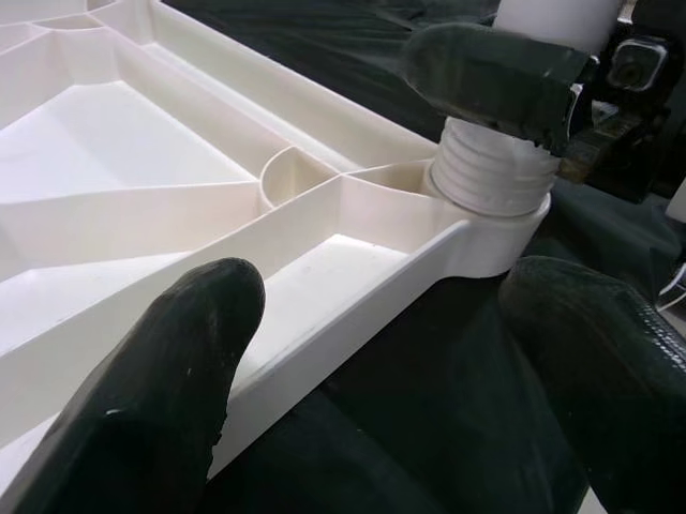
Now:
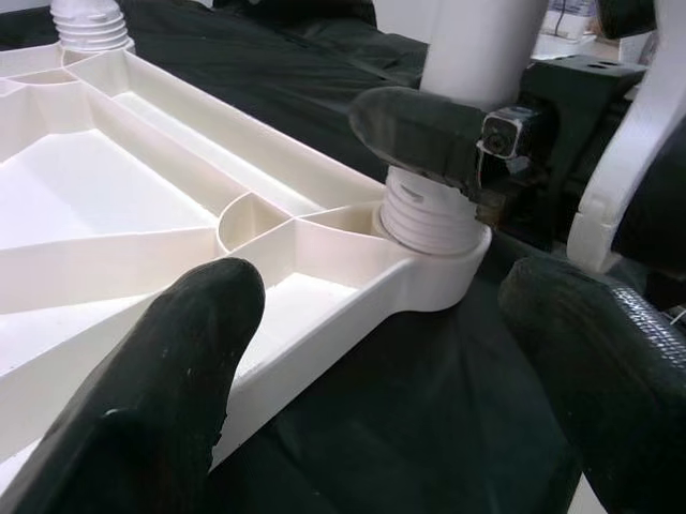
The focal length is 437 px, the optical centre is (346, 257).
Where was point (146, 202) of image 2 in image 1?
[177, 157]
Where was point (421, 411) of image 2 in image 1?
[473, 382]
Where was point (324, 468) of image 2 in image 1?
[373, 437]
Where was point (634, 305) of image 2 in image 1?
on the gripper
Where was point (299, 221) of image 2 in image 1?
[346, 177]
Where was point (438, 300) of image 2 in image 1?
[493, 265]
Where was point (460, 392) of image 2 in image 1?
[513, 363]
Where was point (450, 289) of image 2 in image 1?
[504, 255]
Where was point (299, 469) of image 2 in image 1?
[348, 438]
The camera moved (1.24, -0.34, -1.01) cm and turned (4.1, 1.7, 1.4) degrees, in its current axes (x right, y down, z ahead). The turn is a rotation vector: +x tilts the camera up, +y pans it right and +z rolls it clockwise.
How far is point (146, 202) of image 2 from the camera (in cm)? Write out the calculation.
Match in image 1: (177, 157)
Lens distortion: small
Corrected for the turn = (177, 157) rotated by (-4.1, -1.7, -1.4) degrees = (162, 193)
Disparity in x = 162 - 146 = 16 px
Pixels from centre = 162 - 346 = -184 px
Depth = (focal length · move right - pixels from centre · move ahead) / disparity = (437 · 1.24 - (-184) · (-1.01)) / 16 = (541.88 - 185.84) / 16 = 356.04 / 16 = 22.3 cm
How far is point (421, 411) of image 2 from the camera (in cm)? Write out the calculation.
Match in image 1: (473, 382)
Lens distortion: small
Corrected for the turn = (473, 382) rotated by (-4.1, -1.7, -1.4) degrees = (465, 412)
Disparity in x = 465 - 421 = 44 px
Pixels from centre = 465 - 346 = 119 px
Depth = (focal length · move right - pixels from centre · move ahead) / disparity = (437 · 1.24 - 119 · (-1.01)) / 44 = (541.88 - (-120.19)) / 44 = 662.07 / 44 = 15.0 cm
